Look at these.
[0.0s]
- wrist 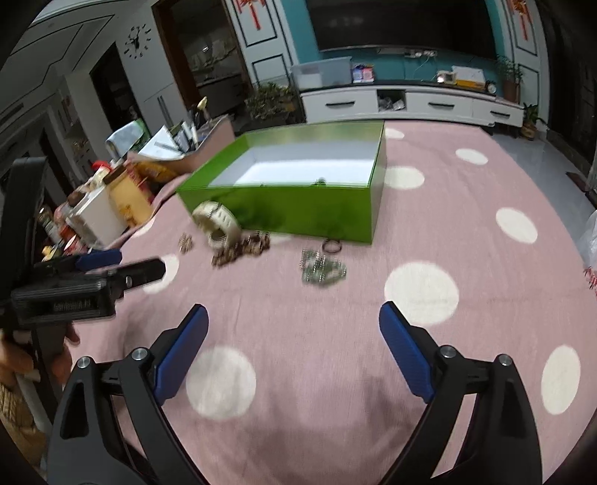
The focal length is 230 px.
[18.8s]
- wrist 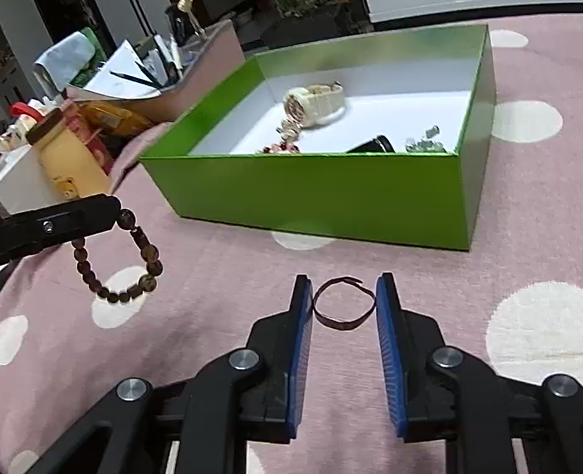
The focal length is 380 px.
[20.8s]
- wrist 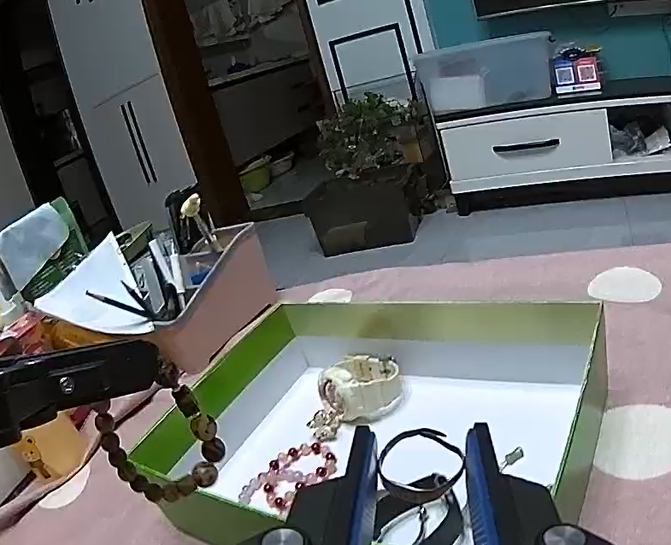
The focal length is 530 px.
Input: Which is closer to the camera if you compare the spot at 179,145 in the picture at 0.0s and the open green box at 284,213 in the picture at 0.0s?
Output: open green box at 284,213 in the picture at 0.0s
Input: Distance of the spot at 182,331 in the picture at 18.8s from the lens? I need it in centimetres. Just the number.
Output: 26.4
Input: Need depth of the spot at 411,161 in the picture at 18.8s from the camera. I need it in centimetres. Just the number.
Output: 18.1
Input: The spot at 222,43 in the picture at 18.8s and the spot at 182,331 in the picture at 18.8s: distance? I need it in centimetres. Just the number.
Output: 47.3
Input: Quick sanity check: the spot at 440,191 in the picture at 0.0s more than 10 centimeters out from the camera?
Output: yes
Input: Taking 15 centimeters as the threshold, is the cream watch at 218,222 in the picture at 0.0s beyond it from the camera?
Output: yes
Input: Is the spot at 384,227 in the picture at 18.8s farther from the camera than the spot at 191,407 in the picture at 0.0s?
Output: yes
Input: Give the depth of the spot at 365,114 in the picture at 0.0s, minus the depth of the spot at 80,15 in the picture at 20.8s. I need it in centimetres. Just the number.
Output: -101.7
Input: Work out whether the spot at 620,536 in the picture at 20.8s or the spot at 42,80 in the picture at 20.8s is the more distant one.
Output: spot at 42,80 in the picture at 20.8s
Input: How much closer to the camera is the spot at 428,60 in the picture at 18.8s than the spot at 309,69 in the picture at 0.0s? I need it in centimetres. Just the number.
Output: 110.2
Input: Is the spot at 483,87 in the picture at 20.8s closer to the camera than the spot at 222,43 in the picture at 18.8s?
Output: no
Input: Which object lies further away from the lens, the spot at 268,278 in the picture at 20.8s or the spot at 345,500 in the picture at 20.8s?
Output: spot at 268,278 in the picture at 20.8s
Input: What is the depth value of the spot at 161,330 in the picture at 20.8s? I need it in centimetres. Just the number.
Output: 54.5
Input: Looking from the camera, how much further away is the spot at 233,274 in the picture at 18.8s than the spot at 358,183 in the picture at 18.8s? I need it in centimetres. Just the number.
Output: 7.2
